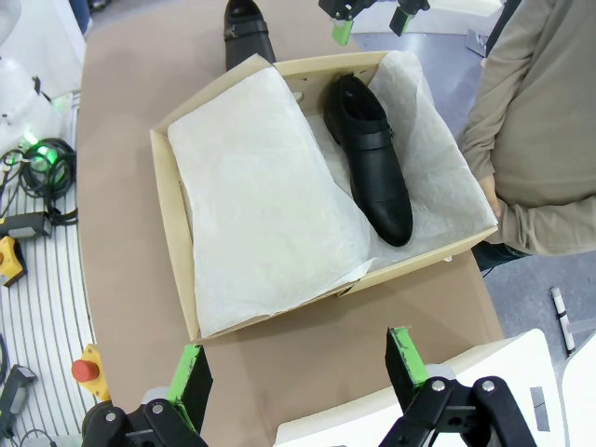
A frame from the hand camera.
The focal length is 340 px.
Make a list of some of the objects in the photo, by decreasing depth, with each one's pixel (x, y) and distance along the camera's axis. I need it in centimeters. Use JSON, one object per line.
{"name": "white marker", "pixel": [556, 293], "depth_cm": 133.9}
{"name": "black leather shoe", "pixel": [246, 30], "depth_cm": 53.2}
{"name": "yellow device", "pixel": [12, 266], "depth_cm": 51.3}
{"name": "cardboard shoe box", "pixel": [308, 79], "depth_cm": 49.6}
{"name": "black leather shoe", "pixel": [354, 117], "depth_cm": 49.4}
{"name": "yellow device", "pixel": [88, 371], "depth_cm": 43.1}
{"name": "red emergency stop button", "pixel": [83, 371], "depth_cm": 42.3}
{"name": "white tissue paper", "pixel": [277, 225], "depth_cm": 39.8}

